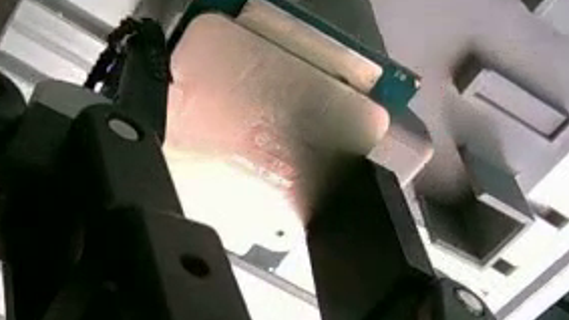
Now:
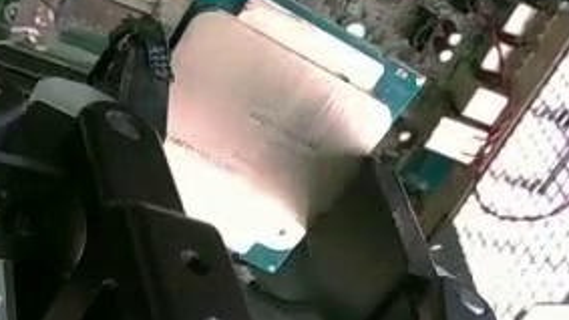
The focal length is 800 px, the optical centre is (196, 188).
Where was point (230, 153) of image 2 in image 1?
moved
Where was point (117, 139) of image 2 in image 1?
on the gripper
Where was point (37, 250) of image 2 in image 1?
on the gripper
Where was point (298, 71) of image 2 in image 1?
moved
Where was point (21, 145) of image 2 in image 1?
on the gripper
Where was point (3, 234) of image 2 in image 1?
on the gripper
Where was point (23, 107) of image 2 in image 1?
on the gripper
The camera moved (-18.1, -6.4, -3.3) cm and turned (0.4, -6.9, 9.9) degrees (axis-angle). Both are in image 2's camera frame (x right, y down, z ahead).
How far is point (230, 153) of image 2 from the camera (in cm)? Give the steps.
Match in image 1: it moved, so can't triangulate
Estimated depth ≈ 15.8 cm
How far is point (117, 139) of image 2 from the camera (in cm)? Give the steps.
Match in image 1: it moves with the camera, so can't triangulate
Estimated depth ≈ 11.1 cm
